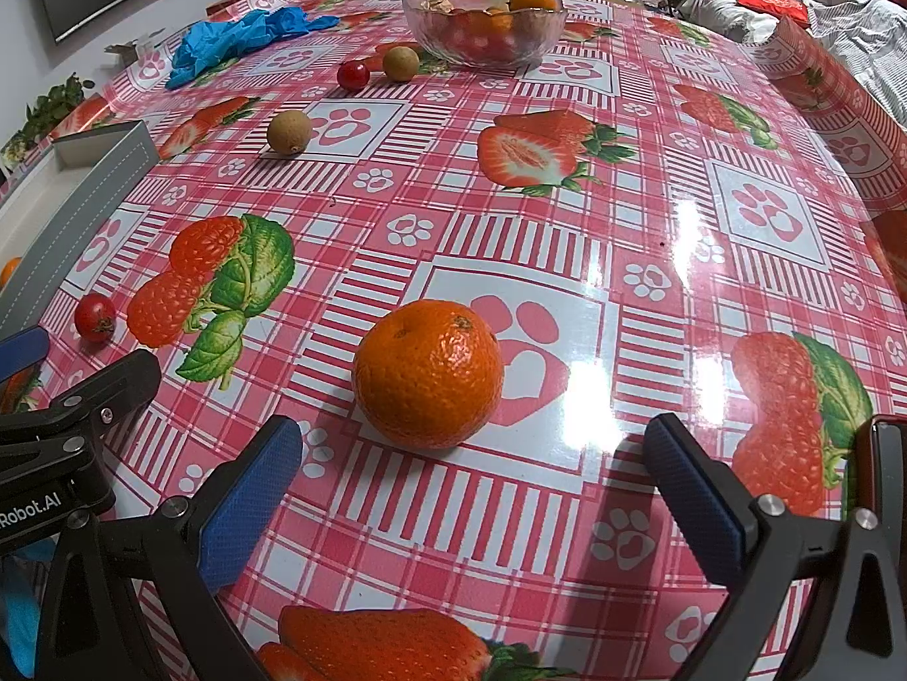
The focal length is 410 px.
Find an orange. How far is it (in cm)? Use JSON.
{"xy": [427, 367], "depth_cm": 8.9}
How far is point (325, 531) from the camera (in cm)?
9.4
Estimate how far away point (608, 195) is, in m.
0.173
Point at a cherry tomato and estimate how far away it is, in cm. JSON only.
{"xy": [354, 76], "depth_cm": 23.0}
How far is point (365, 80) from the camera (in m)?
0.236
